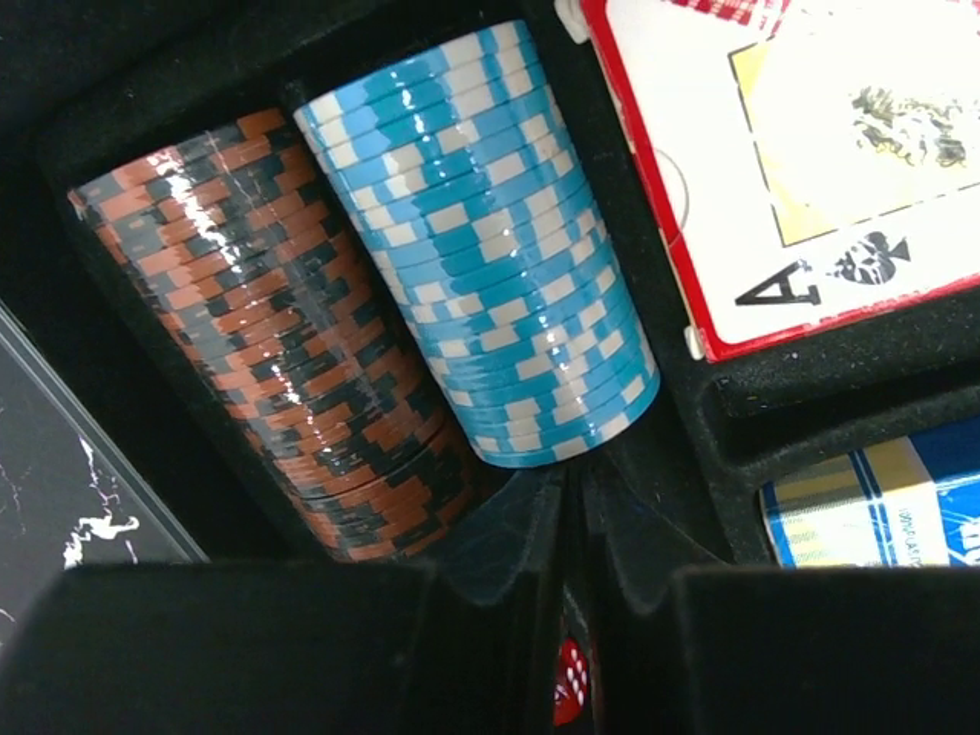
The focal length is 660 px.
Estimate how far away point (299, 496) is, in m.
0.131
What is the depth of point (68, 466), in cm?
20.3
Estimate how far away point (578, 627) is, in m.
0.169
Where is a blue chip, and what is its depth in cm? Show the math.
Pixel: (504, 172)
Edge pixels: (364, 219), (558, 155)
Size in the image = √((558 - 364)² + (219 - 155)²) = 204 px
True size ≈ 3.1 cm
Depth = focal length · true size / size in the image = 660 · 3.1 / 204 = 10.0 cm
